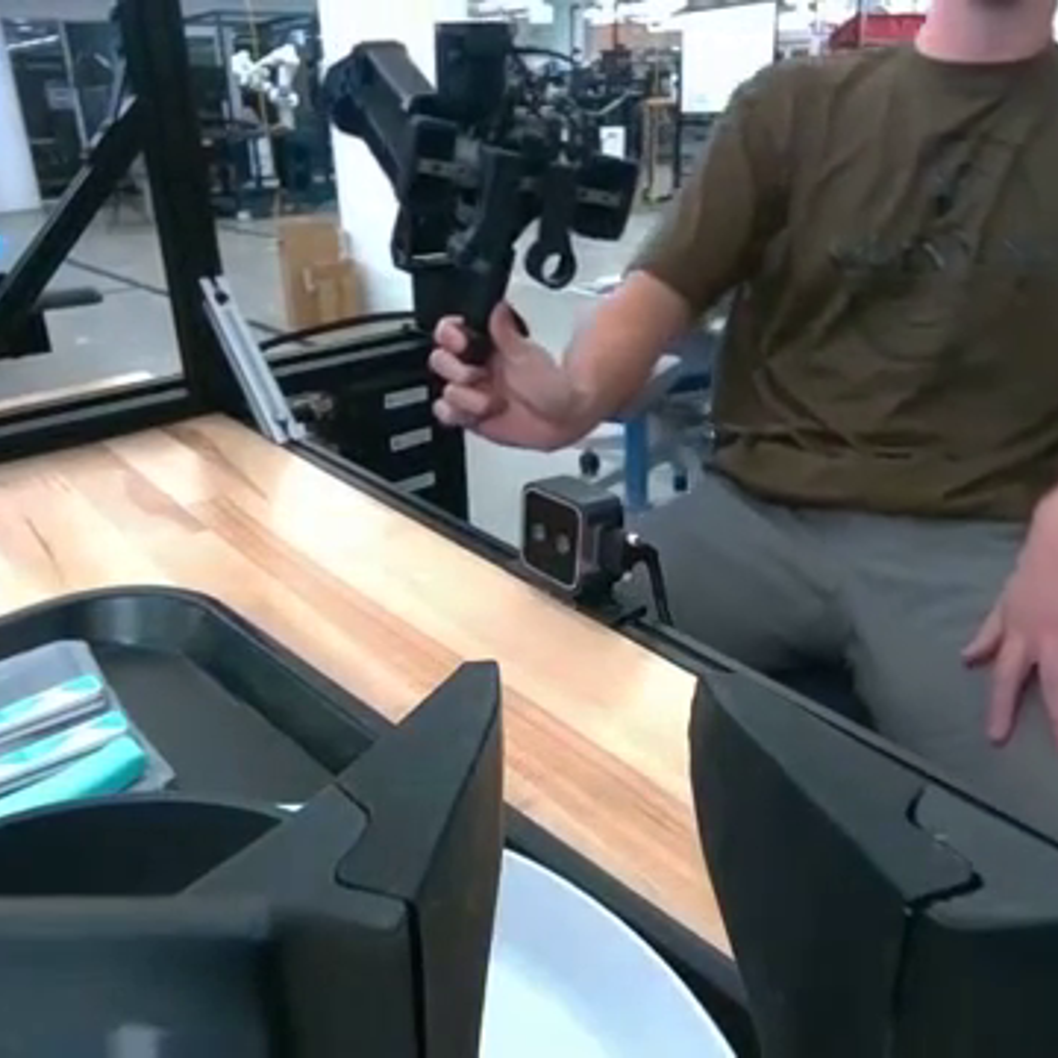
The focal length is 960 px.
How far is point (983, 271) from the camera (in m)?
0.691
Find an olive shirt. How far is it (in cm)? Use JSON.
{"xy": [962, 218], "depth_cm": 68.9}
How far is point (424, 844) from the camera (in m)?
0.065
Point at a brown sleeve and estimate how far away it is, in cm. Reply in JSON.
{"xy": [709, 239], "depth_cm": 77.2}
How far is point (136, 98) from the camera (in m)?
0.725
